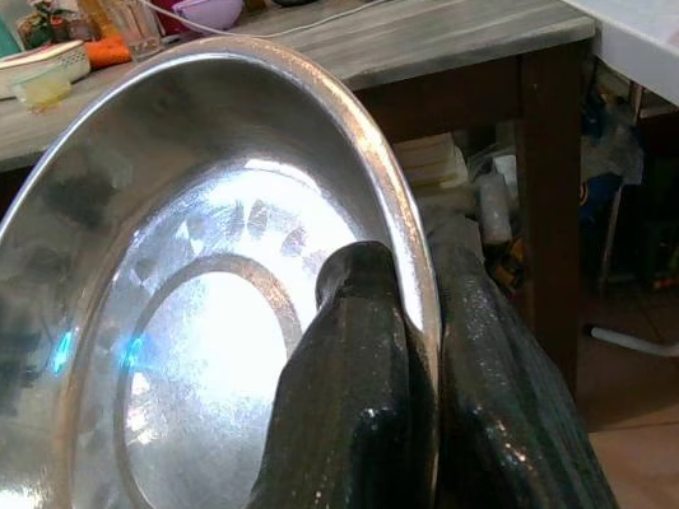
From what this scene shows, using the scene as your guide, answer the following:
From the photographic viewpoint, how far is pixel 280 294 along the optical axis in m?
0.14

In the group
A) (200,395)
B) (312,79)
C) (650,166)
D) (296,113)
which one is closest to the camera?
(312,79)

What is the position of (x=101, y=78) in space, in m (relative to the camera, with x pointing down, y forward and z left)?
(-0.299, 0.875, 0.402)

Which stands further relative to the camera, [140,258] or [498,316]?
[140,258]

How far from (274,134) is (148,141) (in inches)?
1.68

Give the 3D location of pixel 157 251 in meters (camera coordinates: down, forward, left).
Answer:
(-0.001, 0.171, 0.059)

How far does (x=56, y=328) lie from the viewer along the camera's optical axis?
172mm

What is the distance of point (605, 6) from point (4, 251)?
0.57 m

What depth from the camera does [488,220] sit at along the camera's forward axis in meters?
1.05

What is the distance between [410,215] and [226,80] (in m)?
0.07

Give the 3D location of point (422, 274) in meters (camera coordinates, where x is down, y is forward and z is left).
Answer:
(0.003, 0.074, -0.012)

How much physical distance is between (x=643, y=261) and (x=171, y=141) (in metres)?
1.08

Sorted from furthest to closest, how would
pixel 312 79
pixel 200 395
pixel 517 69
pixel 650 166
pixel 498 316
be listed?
pixel 650 166 → pixel 517 69 → pixel 200 395 → pixel 312 79 → pixel 498 316

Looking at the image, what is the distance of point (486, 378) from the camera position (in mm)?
61

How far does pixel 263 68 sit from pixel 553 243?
0.62 meters

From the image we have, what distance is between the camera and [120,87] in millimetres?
135

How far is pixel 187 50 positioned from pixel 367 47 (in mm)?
513

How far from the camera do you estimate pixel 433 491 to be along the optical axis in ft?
0.22

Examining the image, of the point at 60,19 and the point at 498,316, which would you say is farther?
the point at 60,19

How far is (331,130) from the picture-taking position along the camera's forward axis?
111mm

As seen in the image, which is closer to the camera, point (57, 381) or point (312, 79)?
point (312, 79)

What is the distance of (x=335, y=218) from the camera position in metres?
0.13

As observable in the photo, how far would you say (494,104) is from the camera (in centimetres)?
54.5
